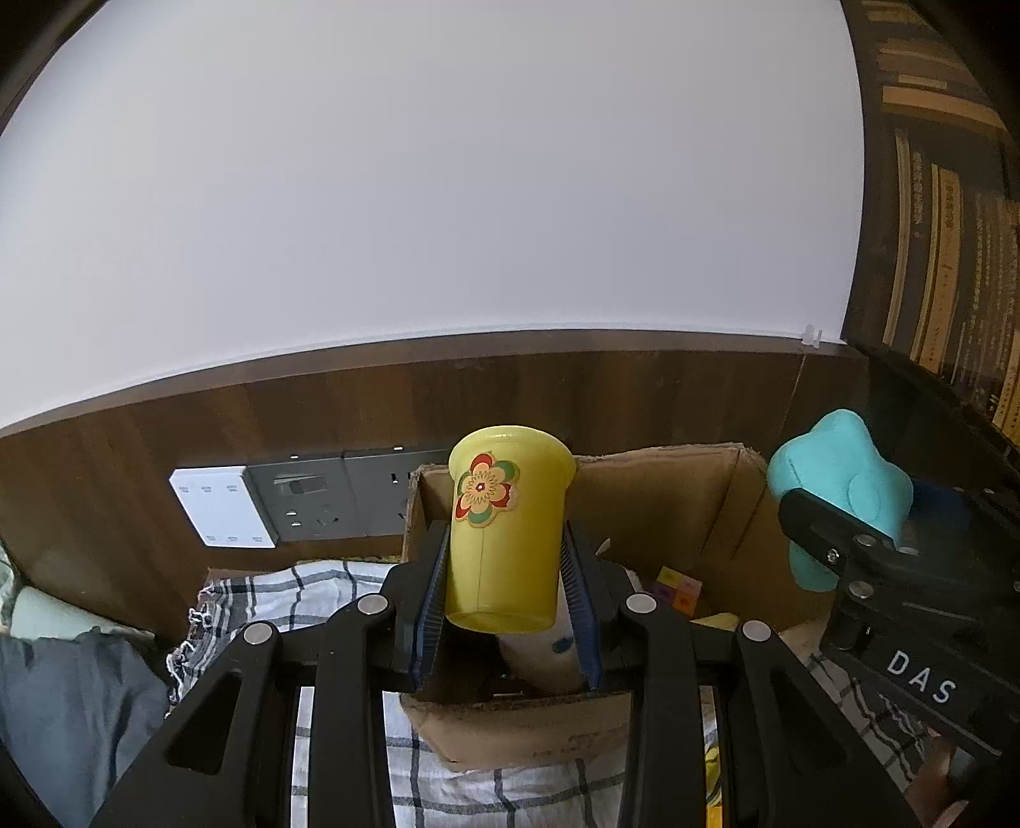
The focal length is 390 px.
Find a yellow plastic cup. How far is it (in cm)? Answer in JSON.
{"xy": [511, 476], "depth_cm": 10.7}
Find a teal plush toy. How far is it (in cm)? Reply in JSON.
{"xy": [834, 461], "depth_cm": 11.1}
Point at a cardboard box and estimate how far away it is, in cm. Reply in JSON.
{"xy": [692, 510], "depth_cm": 27.1}
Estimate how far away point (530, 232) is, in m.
0.252
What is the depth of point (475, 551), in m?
0.097
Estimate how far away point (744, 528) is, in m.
0.246
